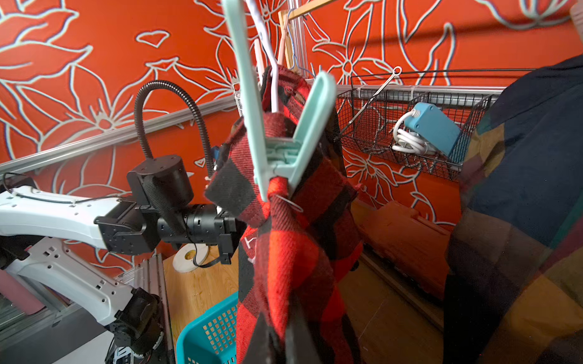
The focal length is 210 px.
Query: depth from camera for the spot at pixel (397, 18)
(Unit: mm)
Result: approx. 513 mm
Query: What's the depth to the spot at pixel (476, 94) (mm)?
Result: approx. 432 mm
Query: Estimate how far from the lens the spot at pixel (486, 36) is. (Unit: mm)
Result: approx. 409 mm
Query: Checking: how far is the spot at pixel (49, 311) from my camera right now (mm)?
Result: approx. 633 mm
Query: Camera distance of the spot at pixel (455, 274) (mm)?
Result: approx. 356 mm
